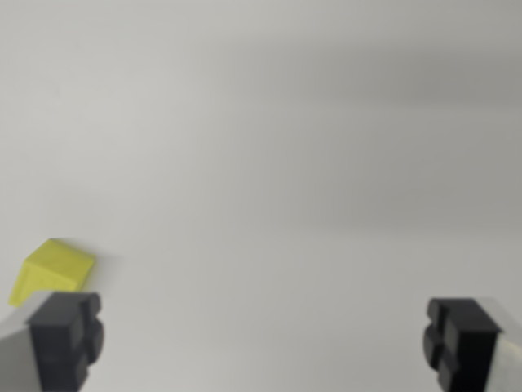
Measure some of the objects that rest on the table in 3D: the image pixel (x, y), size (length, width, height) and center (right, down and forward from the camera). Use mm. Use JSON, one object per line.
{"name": "yellow block", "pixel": [55, 265], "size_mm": [70, 42, 53], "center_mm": [-212, 72, 428]}

